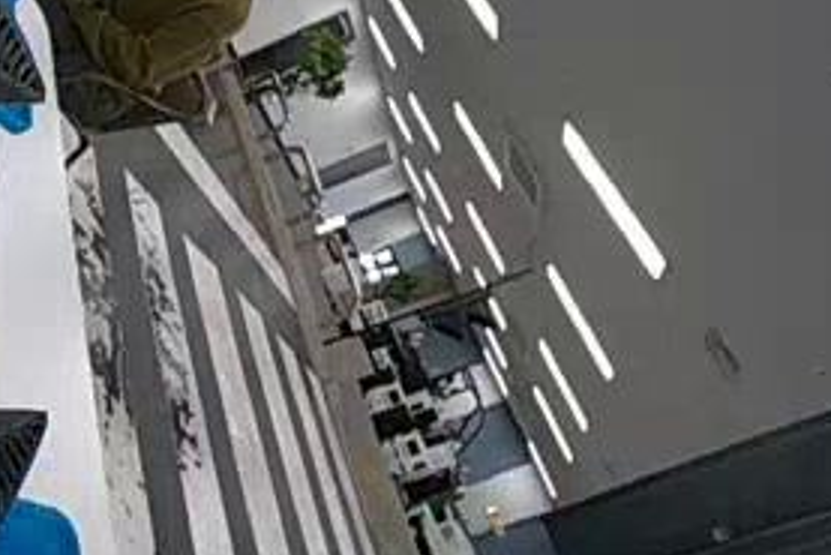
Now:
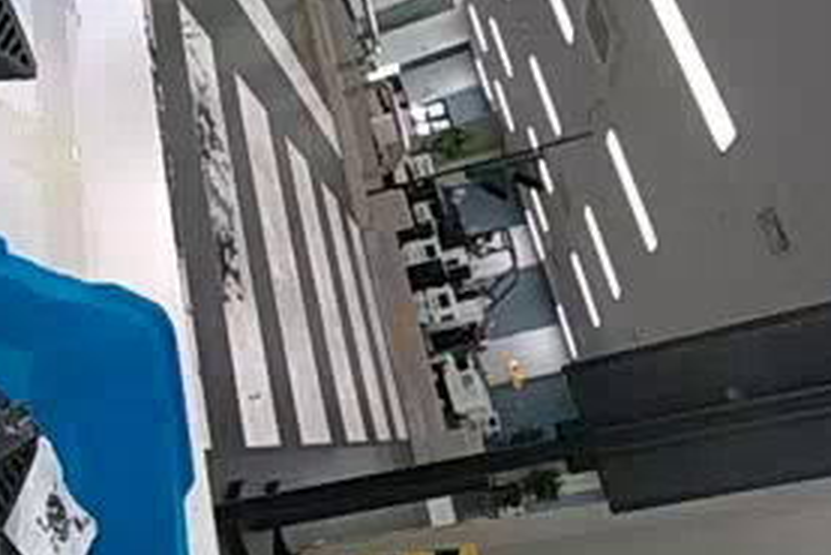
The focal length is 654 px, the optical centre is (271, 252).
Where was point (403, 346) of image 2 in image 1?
[376, 501]
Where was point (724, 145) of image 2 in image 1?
[657, 274]
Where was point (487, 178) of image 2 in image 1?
[441, 320]
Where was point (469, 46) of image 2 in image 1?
[409, 196]
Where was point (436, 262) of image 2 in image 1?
[401, 408]
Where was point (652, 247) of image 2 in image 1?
[609, 377]
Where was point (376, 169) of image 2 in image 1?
[331, 318]
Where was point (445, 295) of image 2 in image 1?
[414, 442]
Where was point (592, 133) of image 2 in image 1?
[533, 270]
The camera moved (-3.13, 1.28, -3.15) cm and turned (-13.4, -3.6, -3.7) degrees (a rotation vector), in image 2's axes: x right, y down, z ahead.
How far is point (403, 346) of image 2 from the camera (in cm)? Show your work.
Match in image 1: (376, 501)
Lens distortion: small
With the camera's turn undone = (376, 501) rotated by (13.4, 3.6, 3.7) degrees = (400, 346)
Parallax in x = 400 − 403 = -3 px, too small to triangulate
Depth ≈ 740.5 cm
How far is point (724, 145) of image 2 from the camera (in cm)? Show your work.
Match in image 1: (657, 274)
Lens distortion: small
With the camera's turn undone = (657, 274) rotated by (13.4, 3.6, 3.7) degrees = (724, 145)
Parallax in x = 724 − 724 = 0 px, too small to triangulate
Depth ≈ 404.1 cm
